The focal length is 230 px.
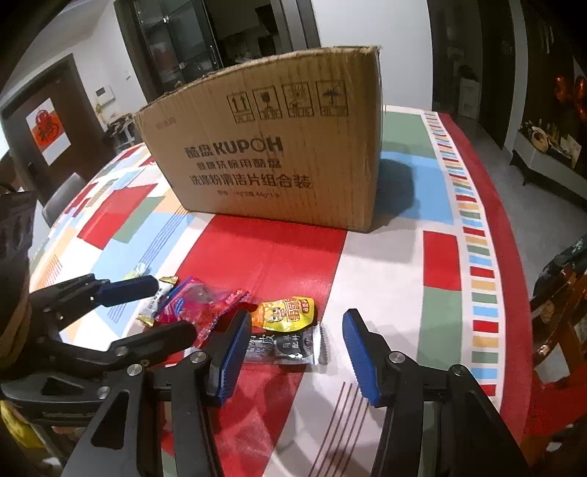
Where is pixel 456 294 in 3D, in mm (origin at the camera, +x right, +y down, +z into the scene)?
(126, 33, 143)

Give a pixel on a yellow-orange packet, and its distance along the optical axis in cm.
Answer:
(290, 312), 14.8 cm

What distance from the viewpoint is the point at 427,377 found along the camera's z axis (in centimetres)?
6.8

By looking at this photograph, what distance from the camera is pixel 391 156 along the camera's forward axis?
0.273 m

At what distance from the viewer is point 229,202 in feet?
0.749

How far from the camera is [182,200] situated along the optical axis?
0.836 ft

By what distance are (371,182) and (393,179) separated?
11.2 cm

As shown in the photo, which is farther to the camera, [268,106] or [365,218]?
[365,218]

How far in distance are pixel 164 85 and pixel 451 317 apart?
7.499 ft

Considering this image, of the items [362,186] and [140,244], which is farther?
[140,244]

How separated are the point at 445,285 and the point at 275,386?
147 mm

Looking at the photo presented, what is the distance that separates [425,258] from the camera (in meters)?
0.170

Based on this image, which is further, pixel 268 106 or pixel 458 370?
pixel 268 106

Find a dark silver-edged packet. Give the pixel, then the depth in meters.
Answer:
(290, 348), 0.133 meters

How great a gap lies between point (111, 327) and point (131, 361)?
0.567 ft

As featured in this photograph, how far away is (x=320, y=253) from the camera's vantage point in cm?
19.5

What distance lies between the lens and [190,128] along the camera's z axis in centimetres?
15.6

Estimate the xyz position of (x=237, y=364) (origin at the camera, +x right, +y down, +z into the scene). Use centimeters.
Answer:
(-2.6, 4.9, 8.8)

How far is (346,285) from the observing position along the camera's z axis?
0.560 feet
